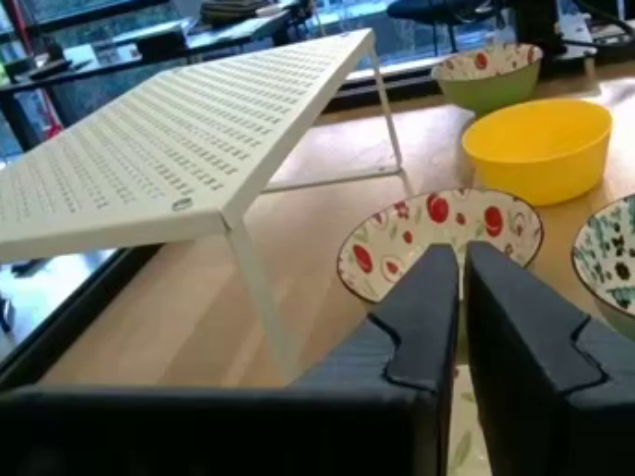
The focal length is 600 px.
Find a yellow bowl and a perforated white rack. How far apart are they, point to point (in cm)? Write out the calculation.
Yellow bowl: pixel (547, 163), depth ~ 43.5 cm
Perforated white rack: pixel (152, 176), depth ~ 31.1 cm
Offset across the image ~ 23.4 cm
Depth offset = 43.5 - 31.1 = 12.4 cm
Distance = sqrt(offset across the image**2 + depth offset**2) = sqrt(23.4**2 + 12.4**2) = 26.5 cm
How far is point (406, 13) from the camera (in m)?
3.046
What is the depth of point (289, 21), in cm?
220.0
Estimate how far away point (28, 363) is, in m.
0.401
